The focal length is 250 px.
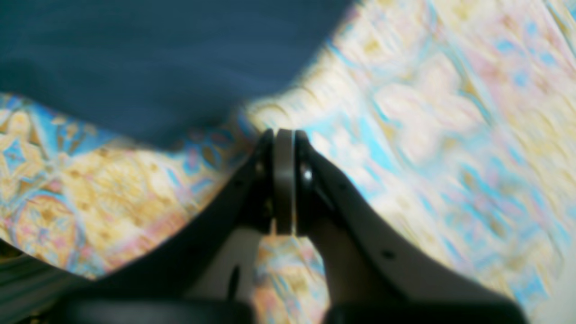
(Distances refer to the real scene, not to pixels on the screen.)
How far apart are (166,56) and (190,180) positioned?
114 millimetres

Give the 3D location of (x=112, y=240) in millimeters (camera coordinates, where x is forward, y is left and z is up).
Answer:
(223, 160, -71)

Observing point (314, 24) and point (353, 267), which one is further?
point (314, 24)

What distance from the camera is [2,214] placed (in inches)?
9.15

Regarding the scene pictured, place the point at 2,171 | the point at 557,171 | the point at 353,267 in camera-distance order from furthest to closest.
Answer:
the point at 2,171, the point at 557,171, the point at 353,267

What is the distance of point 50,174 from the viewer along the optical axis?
229 mm

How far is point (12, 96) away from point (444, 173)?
0.402 m

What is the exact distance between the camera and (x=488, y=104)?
7.69 inches

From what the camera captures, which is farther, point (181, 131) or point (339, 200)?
point (181, 131)

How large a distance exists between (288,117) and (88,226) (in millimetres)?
209

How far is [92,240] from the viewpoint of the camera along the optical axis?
225mm

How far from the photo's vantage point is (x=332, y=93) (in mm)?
207

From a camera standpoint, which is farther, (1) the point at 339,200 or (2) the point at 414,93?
(2) the point at 414,93

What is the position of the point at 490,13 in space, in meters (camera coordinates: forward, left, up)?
(0.196, -0.163, 0.120)

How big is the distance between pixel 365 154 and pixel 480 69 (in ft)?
0.372

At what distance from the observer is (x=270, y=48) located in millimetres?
213

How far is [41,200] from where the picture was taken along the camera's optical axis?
230 mm

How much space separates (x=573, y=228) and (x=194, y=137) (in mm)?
317

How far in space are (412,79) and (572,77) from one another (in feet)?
0.401

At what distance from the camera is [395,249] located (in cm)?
5.9

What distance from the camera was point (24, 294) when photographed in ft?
1.034

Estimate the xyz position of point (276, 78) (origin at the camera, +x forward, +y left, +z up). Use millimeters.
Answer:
(212, 10, 73)

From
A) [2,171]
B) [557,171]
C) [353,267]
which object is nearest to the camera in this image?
[353,267]
